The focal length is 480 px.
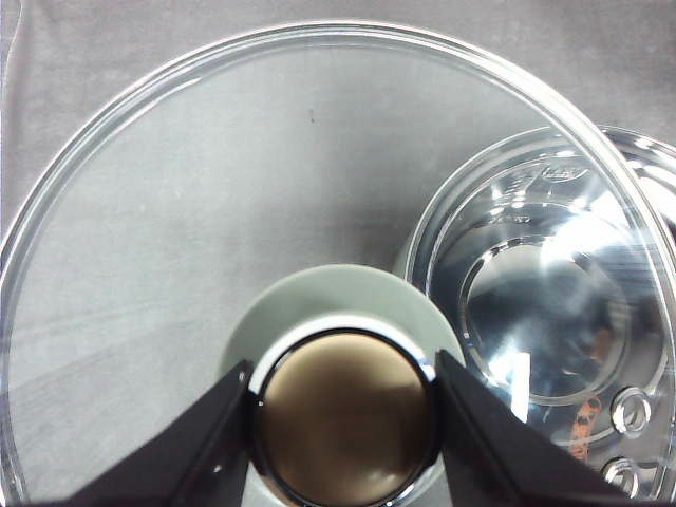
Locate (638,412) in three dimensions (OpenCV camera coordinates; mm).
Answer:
(206, 115, 346)

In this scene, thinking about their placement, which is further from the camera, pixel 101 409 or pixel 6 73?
pixel 6 73

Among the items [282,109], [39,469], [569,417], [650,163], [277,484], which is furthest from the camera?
[282,109]

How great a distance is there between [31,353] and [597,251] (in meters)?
0.506

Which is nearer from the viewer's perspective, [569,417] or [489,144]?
[569,417]

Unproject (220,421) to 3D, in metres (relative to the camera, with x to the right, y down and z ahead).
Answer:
(-0.021, 0.027, 0.076)

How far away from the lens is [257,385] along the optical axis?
0.090 meters

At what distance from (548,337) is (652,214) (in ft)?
0.846

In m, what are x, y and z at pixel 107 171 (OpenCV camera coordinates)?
(-0.251, -0.083, 0.496)

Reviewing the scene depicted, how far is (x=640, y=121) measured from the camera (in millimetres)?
486

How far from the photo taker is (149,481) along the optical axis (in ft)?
0.199

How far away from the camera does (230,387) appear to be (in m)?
0.087

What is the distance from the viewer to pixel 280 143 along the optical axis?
0.497 metres

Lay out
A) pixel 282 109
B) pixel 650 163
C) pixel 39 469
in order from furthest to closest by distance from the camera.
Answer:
pixel 282 109
pixel 39 469
pixel 650 163

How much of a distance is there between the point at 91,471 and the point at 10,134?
358 millimetres

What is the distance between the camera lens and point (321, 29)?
162 mm

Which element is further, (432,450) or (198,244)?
(198,244)

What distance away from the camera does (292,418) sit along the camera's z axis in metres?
0.087

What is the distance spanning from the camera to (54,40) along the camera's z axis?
0.544 m

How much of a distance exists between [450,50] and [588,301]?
299 millimetres

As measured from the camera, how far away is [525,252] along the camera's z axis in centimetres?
40.9

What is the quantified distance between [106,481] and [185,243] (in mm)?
434

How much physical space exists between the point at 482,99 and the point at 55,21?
49.0 cm
